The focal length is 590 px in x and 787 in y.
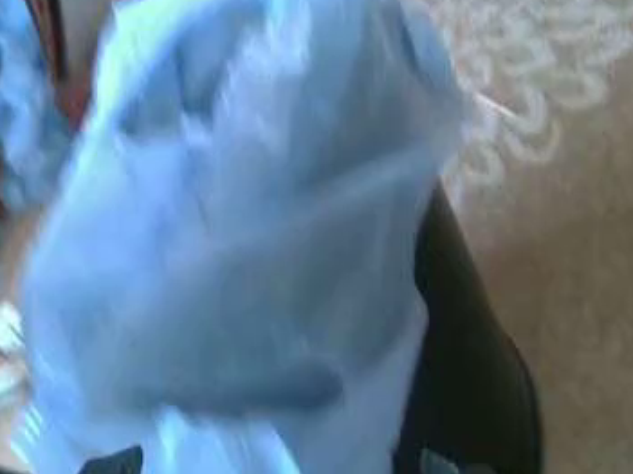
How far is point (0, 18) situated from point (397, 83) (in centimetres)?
127.7

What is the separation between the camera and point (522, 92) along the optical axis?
0.60 meters

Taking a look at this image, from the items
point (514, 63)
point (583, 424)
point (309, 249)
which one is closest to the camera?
point (309, 249)

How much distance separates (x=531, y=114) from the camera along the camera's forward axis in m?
0.58

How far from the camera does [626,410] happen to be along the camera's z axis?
38.9 centimetres

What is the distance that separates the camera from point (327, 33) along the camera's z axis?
251 mm

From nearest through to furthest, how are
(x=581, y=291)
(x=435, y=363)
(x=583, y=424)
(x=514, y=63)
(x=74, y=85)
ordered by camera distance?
1. (x=435, y=363)
2. (x=583, y=424)
3. (x=581, y=291)
4. (x=514, y=63)
5. (x=74, y=85)

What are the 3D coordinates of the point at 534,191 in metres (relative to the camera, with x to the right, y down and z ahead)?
(0.182, -0.028, 0.524)

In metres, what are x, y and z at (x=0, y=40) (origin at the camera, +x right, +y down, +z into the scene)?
(-0.707, -0.332, 1.257)

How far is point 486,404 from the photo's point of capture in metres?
0.35

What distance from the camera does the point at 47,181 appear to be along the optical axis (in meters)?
1.21

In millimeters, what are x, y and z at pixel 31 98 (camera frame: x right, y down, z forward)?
(-589, -216, 1164)

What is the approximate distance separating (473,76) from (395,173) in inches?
17.05

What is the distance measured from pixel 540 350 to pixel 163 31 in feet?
1.02

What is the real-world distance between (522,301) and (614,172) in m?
0.11

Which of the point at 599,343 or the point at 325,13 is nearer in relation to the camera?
the point at 325,13

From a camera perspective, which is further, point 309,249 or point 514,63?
point 514,63

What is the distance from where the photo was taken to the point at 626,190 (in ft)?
1.56

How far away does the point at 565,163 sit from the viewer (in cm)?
52.3

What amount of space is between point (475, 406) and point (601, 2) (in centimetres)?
39.4

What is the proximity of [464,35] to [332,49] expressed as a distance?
1.623 feet

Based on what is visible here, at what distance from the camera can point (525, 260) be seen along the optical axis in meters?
0.49

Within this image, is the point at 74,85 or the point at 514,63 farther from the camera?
the point at 74,85
